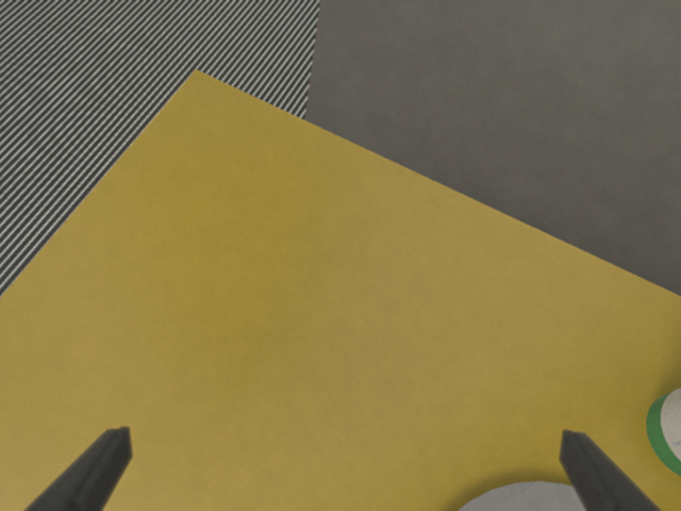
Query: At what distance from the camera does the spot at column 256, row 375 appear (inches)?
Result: Looks like 13.7 inches.
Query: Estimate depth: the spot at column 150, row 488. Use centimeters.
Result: The spot at column 150, row 488 sits about 31.4 centimeters away.
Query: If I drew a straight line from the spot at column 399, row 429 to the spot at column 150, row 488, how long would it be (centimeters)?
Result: That's roughly 13.7 centimeters.
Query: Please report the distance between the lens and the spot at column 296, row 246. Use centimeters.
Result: I'd say 39.1 centimeters.
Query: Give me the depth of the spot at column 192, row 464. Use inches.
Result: I'd say 12.7 inches.
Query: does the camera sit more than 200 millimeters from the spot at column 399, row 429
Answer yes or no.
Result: Yes.
